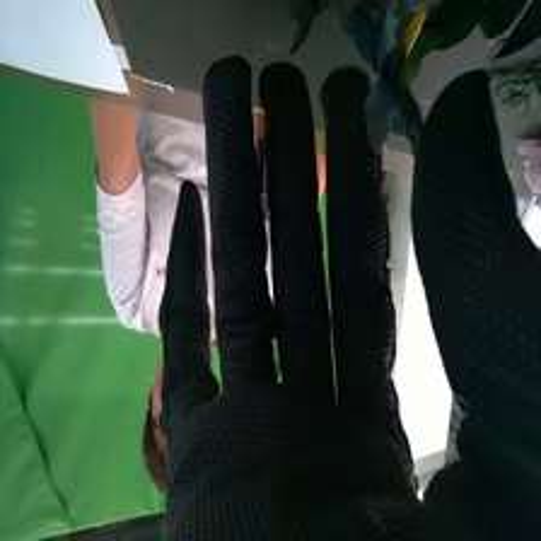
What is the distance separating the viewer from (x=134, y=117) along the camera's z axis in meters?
0.566

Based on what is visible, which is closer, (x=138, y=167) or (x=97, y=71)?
(x=97, y=71)

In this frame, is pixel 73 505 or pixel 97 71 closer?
pixel 97 71

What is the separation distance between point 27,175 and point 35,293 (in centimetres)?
25.1

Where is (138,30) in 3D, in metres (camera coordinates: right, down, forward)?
(-0.072, -0.072, 0.145)

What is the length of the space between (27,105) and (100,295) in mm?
450

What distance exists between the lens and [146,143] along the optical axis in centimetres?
63.5

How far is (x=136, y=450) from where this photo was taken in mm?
1286

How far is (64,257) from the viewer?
3.465 ft

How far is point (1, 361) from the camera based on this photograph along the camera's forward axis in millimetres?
1023

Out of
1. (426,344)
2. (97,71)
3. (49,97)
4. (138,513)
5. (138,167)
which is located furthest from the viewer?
(426,344)

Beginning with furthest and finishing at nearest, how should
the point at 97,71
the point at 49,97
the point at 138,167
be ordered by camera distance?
the point at 49,97
the point at 138,167
the point at 97,71

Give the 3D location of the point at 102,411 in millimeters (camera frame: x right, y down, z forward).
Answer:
(-755, 357, 1199)

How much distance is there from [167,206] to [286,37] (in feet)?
2.006

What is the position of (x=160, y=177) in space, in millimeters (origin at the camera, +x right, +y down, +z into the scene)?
(-276, -125, 666)

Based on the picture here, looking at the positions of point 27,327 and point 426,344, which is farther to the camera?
point 426,344

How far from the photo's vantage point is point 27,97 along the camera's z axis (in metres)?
0.950

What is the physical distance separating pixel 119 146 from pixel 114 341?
79.8cm

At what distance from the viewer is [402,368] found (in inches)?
90.17

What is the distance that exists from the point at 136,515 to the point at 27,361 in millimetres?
615

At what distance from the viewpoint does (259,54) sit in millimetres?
153

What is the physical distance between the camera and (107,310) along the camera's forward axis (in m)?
1.152

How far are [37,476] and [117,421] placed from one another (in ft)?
1.001
